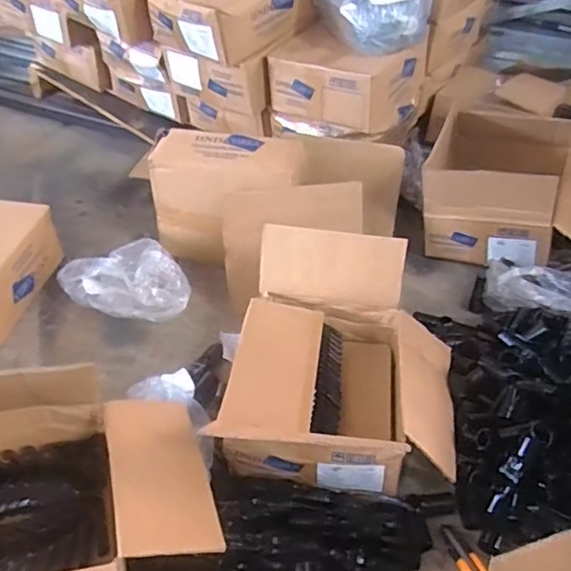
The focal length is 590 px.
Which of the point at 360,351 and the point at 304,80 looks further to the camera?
the point at 304,80

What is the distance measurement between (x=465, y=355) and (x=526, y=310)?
16.7 cm

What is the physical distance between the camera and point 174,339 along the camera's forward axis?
1.19 m

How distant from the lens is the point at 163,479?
79.5cm

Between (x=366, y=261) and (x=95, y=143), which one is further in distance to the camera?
(x=95, y=143)

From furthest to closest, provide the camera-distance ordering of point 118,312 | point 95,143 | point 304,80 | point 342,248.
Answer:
1. point 95,143
2. point 304,80
3. point 118,312
4. point 342,248

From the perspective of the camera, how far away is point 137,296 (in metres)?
1.22

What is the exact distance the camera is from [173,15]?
4.550ft

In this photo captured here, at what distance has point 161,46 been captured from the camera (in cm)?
152.4

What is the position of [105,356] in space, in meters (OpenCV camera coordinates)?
(-0.350, 0.137, 1.149)

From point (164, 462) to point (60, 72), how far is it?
1.45 metres

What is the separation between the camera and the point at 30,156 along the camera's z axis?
5.897ft

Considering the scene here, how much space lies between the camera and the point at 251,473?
905mm

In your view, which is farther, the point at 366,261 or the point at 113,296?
the point at 113,296

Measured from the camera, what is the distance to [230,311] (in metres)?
1.28

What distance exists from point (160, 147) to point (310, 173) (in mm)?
347

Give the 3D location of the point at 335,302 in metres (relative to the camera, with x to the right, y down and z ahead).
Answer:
(0.094, 0.031, 1.104)

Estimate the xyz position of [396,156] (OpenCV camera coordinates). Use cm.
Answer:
(26.2, -30.6, 140.0)

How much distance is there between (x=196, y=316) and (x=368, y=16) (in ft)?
2.57

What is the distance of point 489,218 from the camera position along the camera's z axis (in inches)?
52.57

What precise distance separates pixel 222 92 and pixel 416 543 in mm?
1148

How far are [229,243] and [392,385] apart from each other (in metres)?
0.44

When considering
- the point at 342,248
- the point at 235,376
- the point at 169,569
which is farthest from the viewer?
the point at 342,248
